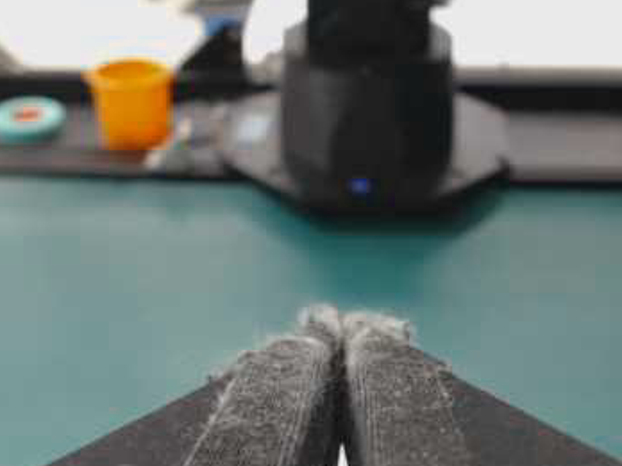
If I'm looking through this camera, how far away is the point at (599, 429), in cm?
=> 57.1 centimeters
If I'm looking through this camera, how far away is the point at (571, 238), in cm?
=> 74.3 centimeters
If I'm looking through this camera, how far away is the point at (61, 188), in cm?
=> 80.5 centimeters
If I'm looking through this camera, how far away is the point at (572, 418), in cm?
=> 58.0 centimeters
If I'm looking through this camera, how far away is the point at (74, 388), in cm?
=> 60.7 centimeters
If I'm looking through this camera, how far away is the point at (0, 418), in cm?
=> 58.7 centimeters
